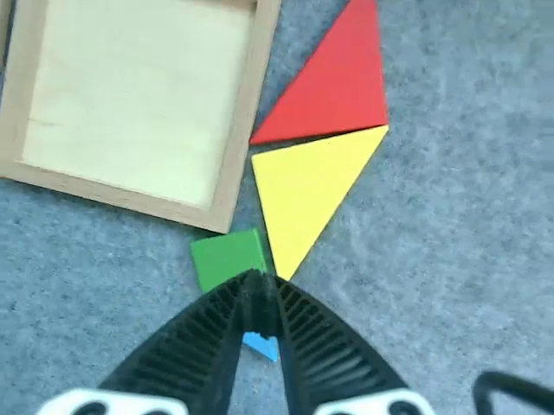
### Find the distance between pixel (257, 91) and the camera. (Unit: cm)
It's roughly 18.6 cm from the lens.

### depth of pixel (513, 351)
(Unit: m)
0.206 m, roughly.

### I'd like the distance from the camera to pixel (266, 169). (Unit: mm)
The camera is 191 mm from pixel (266, 169).

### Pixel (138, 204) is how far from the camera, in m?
It's about 0.193 m away.

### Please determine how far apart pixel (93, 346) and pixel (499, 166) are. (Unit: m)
Best guess: 0.231 m.

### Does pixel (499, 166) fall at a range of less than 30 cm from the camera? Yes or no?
Yes.

